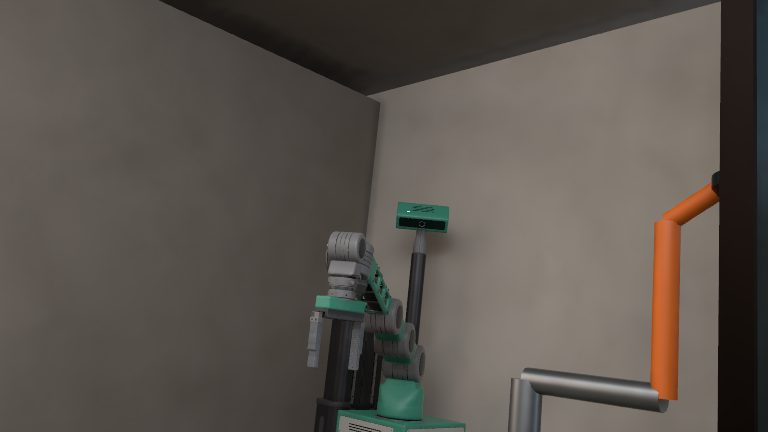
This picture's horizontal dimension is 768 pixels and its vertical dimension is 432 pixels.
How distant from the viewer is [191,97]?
7.374 ft

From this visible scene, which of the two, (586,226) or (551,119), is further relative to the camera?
(551,119)

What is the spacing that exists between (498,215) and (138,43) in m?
1.351

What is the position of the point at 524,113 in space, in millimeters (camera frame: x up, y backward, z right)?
(370, -2349, 507)

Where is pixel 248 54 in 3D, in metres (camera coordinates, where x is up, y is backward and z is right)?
(0.601, -2.425, -0.504)

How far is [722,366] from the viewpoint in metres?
0.637

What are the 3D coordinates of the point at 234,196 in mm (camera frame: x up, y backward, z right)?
(70, -2348, -539)

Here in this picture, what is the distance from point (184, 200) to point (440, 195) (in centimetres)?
96.2

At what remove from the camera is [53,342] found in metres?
1.887

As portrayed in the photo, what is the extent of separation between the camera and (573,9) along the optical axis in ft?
7.080

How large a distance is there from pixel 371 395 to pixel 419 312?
1.055 feet

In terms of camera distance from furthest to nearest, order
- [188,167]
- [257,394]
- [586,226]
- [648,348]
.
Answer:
[257,394], [188,167], [586,226], [648,348]

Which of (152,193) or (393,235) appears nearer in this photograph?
(152,193)

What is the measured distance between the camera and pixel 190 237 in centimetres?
221.5

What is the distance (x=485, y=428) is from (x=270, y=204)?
1113 millimetres

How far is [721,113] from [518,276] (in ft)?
5.173

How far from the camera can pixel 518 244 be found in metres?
2.254

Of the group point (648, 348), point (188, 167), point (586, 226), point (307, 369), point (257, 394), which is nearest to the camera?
point (648, 348)

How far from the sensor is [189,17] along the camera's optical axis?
225.9 centimetres

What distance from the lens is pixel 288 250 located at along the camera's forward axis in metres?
2.506

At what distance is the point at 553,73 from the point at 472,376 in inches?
43.37

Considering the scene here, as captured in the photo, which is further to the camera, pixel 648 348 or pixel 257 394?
pixel 257 394

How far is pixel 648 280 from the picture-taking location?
1.914 meters
